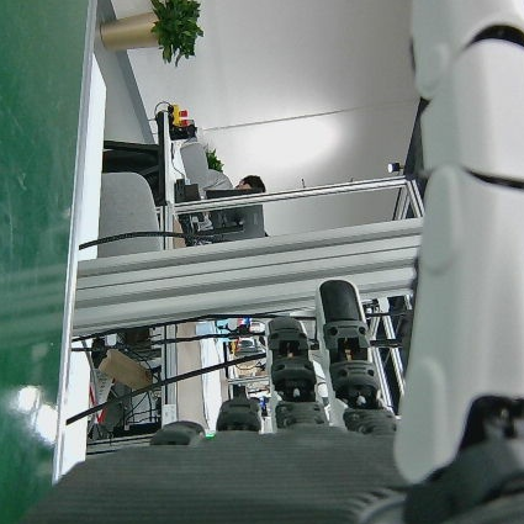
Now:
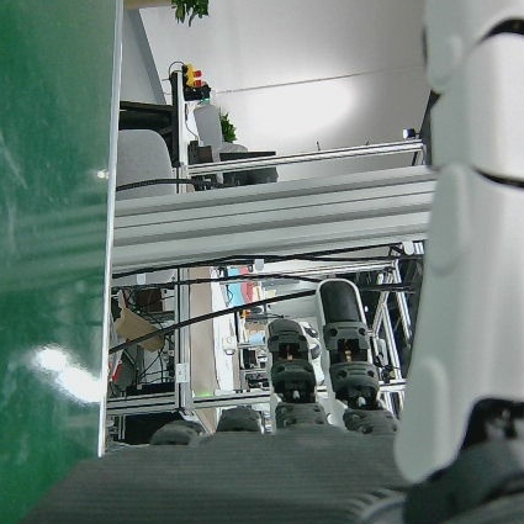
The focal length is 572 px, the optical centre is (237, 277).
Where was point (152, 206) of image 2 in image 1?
[124, 264]
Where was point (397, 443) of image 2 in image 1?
on the gripper
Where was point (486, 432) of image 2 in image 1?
on the gripper
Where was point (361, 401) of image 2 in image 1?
on the gripper
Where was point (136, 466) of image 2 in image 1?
on the gripper
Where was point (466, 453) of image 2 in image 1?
on the gripper
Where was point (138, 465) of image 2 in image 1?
on the gripper
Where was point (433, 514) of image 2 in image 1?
on the gripper
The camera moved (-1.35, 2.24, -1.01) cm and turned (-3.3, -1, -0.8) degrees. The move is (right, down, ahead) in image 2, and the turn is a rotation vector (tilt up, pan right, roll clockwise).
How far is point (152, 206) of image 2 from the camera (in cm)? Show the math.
Same point in image 1: (124, 264)
Lens distortion: small
Without the rotation = (124, 264) rotated by (3.3, 1, 0.8) degrees = (134, 230)
Disparity in y = 230 - 206 = 24 px
Pixels from centre = 230 - 277 = -47 px
Depth = (focal length × move down - pixels from centre × move ahead) / disparity = (572 × 2.24 - (-47) × (-1.01)) / 24 = (1281.28 - 47.47) / 24 = 1233.81 / 24 = 51.4 cm
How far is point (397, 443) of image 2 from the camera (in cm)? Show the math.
Same point in image 1: it moves with the camera, so can't triangulate
Depth by eye ≈ 7.5 cm
